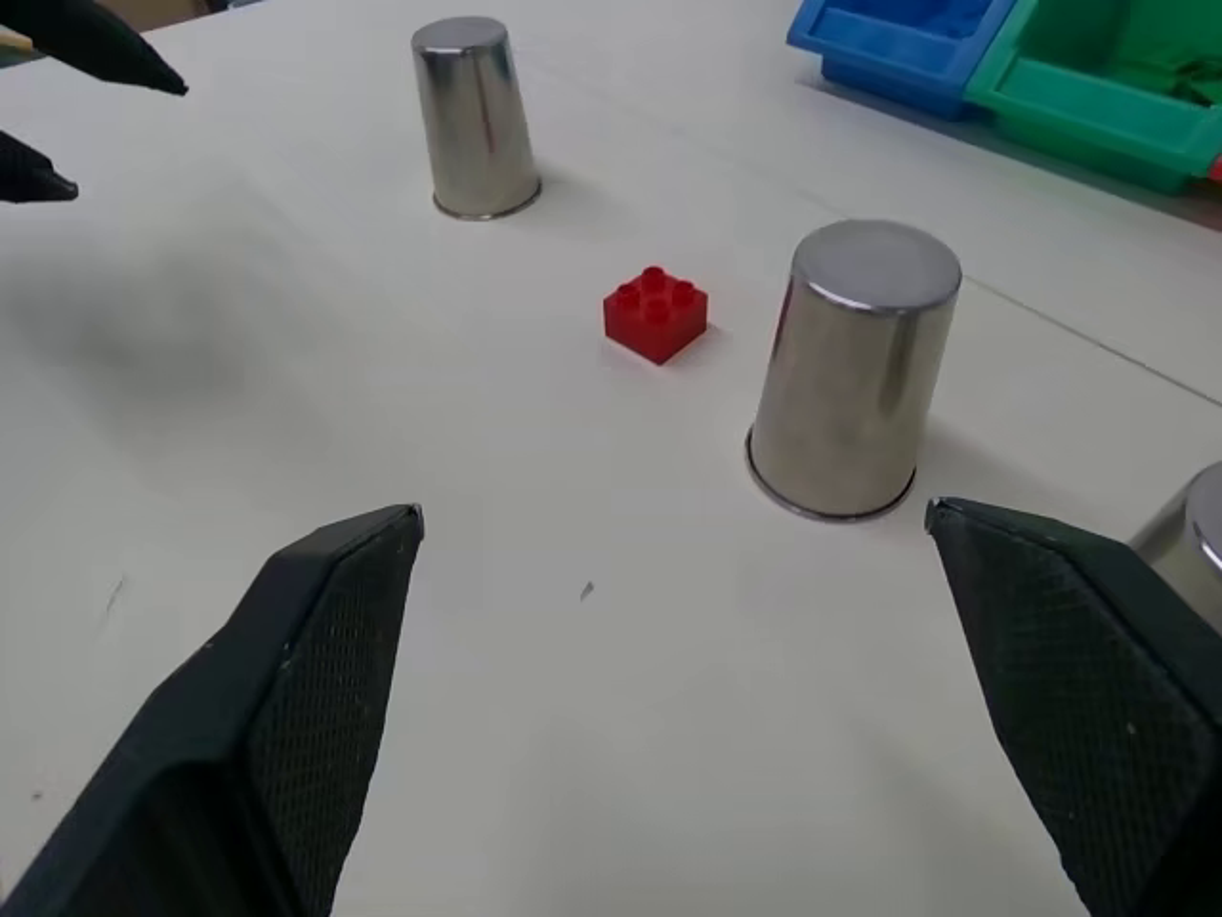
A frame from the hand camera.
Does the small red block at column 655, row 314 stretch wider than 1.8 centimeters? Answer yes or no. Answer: Yes
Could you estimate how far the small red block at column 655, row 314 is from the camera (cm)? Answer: Roughly 31.4 centimeters
